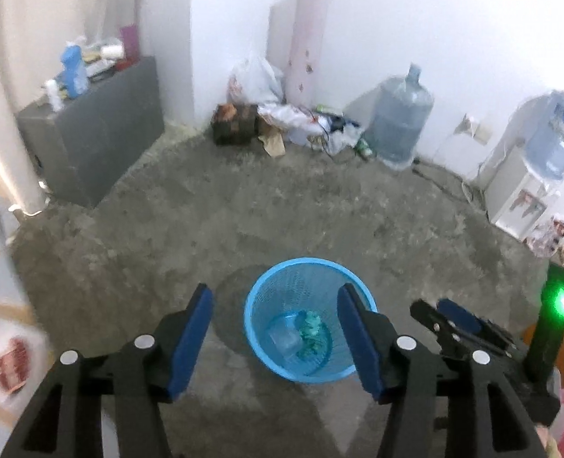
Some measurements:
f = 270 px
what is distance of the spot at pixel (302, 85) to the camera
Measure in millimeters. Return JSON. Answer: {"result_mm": 1173}
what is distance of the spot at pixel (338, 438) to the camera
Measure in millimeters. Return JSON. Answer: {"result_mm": 483}
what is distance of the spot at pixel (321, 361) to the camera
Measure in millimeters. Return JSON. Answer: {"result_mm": 550}
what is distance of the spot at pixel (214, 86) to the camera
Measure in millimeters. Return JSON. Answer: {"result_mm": 1102}
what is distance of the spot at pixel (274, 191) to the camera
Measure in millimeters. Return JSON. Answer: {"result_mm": 960}
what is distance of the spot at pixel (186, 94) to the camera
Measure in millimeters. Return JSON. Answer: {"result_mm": 1041}
